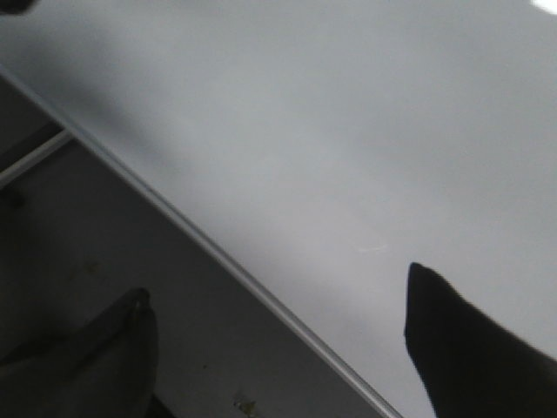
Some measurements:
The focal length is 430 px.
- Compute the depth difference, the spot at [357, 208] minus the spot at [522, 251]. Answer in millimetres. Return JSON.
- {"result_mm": 59}
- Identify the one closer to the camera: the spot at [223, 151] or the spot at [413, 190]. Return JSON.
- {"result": "spot at [413, 190]"}
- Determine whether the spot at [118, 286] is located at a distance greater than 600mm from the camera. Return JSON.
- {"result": true}
